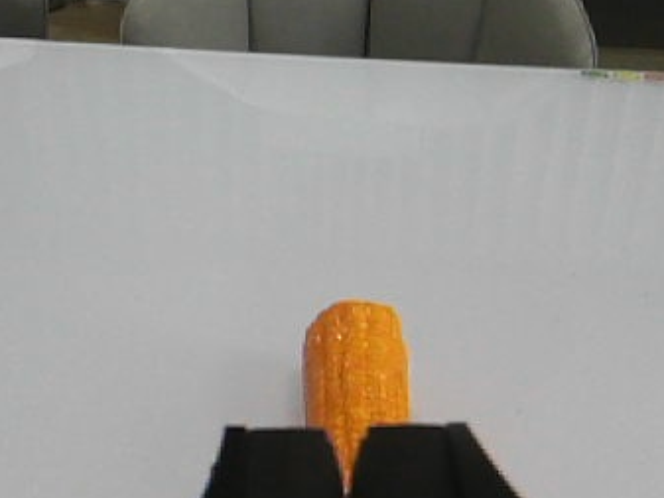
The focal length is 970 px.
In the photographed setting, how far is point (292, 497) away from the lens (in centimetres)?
10.5

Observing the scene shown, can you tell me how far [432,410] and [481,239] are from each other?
0.575 ft

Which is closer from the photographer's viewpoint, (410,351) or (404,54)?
(410,351)

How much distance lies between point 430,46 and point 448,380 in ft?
2.101

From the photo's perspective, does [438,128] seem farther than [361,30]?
No

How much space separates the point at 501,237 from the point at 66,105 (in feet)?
1.204

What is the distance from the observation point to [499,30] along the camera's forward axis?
97.8 centimetres

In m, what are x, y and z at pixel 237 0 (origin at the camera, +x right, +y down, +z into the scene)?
(-0.101, -0.264, 1.031)

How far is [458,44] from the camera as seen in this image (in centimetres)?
100.6

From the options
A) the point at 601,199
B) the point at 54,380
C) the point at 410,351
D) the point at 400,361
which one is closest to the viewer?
the point at 400,361

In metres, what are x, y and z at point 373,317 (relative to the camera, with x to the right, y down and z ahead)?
(0.017, 0.029, 0.404)

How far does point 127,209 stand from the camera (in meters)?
0.590

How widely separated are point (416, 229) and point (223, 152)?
0.168m

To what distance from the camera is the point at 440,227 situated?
1.923 feet

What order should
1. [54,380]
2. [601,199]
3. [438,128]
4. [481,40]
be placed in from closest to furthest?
[54,380]
[601,199]
[438,128]
[481,40]

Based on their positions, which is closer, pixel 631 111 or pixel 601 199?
pixel 601 199

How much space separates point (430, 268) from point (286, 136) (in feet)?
0.702

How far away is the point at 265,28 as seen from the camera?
3.423 ft

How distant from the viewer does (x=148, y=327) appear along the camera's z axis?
473 mm

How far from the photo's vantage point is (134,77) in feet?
2.674

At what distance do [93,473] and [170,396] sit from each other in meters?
0.055

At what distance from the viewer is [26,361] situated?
0.443 meters

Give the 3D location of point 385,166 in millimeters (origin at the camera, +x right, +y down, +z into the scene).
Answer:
(37, -57, 668)
